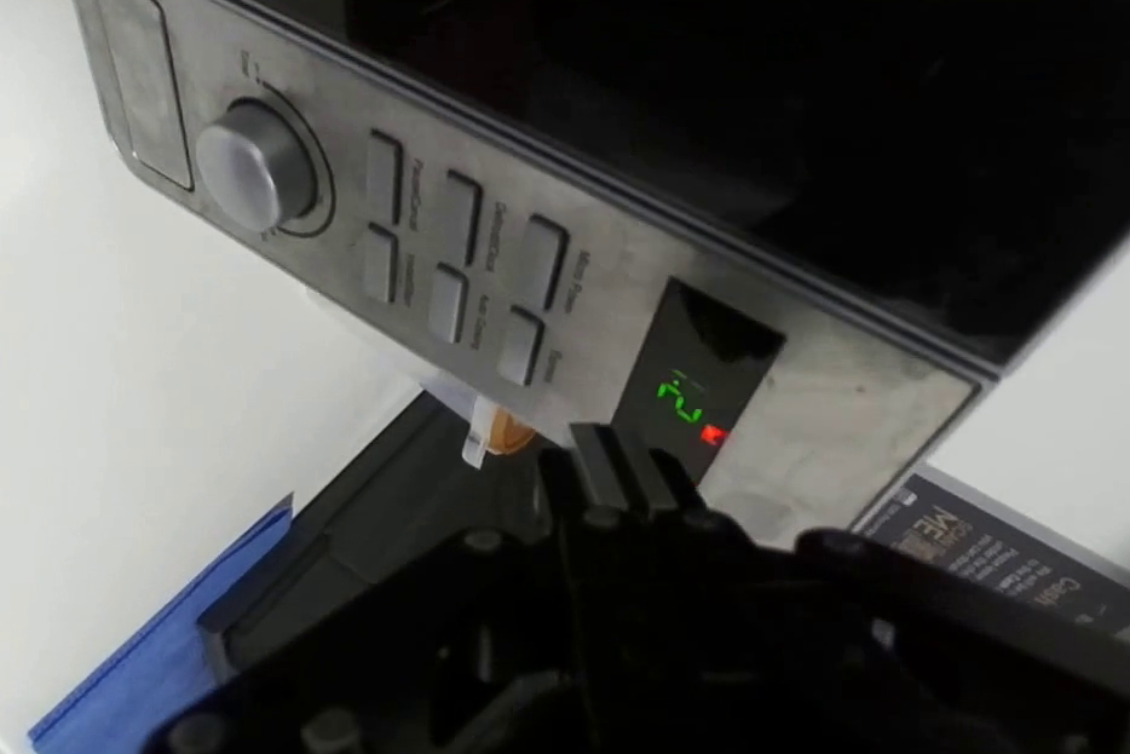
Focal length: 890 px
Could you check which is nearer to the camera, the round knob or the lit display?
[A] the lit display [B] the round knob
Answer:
[A]
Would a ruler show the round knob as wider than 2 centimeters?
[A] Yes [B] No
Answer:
[A]
